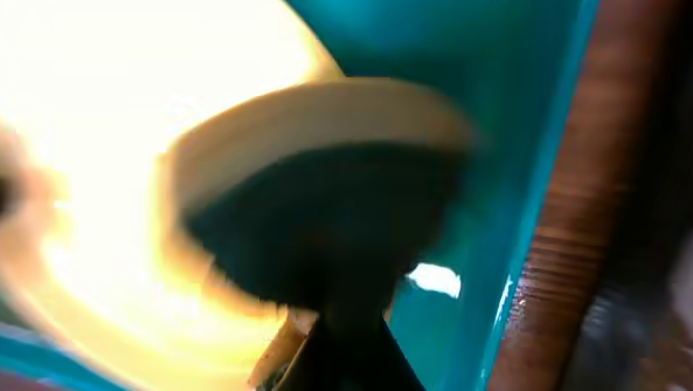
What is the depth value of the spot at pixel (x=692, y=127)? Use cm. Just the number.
10.4
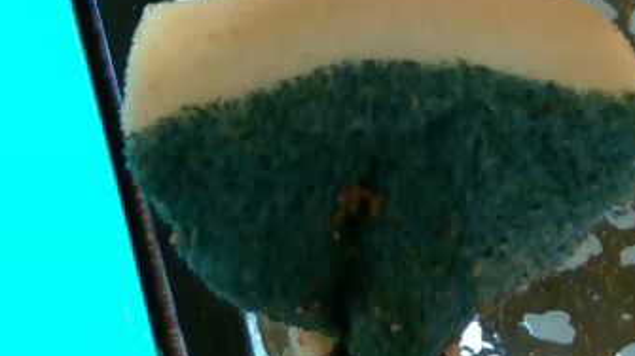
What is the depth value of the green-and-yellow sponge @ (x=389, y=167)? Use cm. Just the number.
7.0
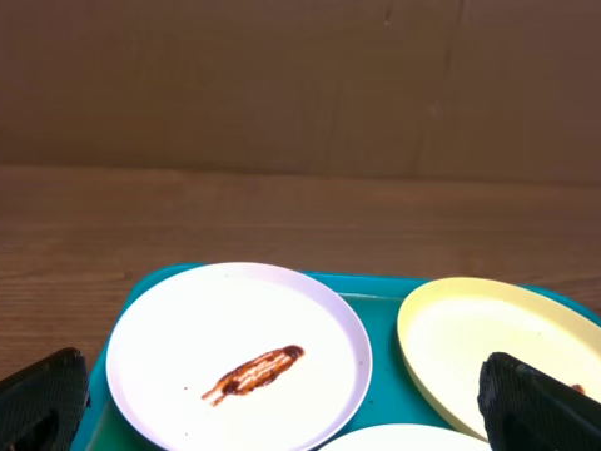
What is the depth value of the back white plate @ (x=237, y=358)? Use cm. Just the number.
29.8
